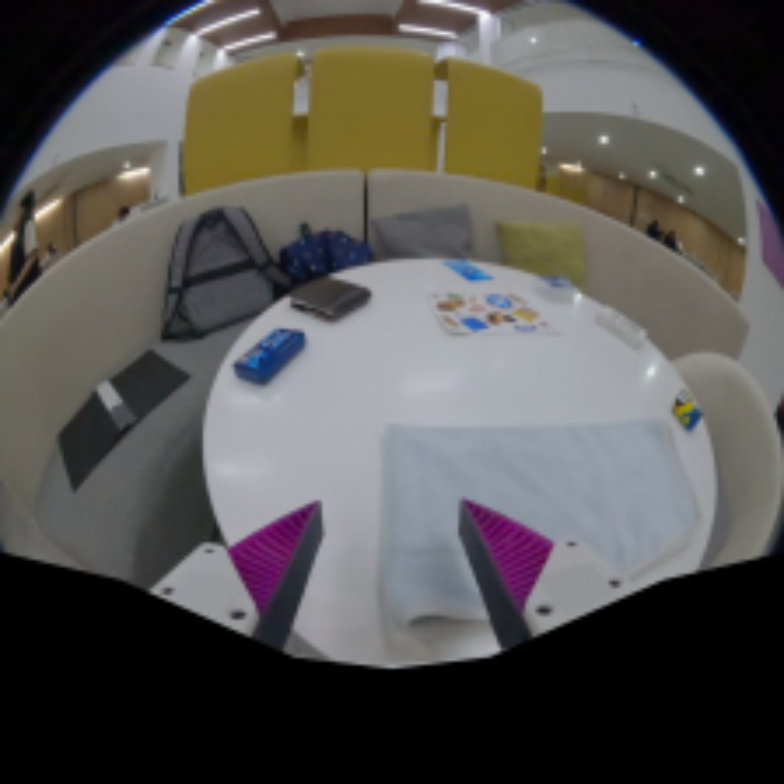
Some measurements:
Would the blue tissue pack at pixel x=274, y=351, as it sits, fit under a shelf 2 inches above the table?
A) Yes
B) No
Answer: A)
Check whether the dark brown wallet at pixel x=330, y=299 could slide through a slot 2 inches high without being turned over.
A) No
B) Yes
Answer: B)
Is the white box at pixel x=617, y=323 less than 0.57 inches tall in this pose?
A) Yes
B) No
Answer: B)
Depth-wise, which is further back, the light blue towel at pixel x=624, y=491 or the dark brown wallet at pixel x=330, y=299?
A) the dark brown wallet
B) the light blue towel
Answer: A)
